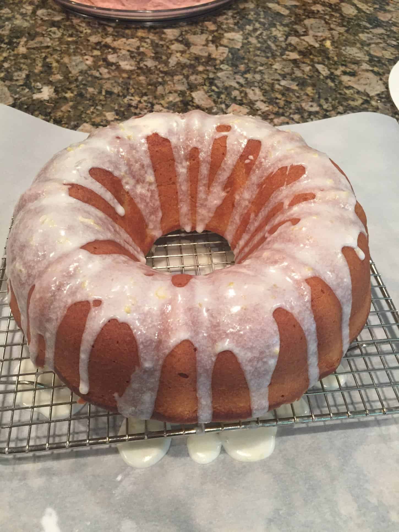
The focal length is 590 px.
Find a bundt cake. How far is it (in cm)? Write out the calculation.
Position in the image: (190, 315)
Edges: (6, 267), (368, 267)
Apparent size = 368 - 6 = 362 px
True size ≈ 25.0 cm
Depth = focal length * true size / apparent size = 590 * 25.0 / 362 = 40.7 cm
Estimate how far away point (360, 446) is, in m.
0.436
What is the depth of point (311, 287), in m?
0.397
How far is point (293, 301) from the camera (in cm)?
39.1
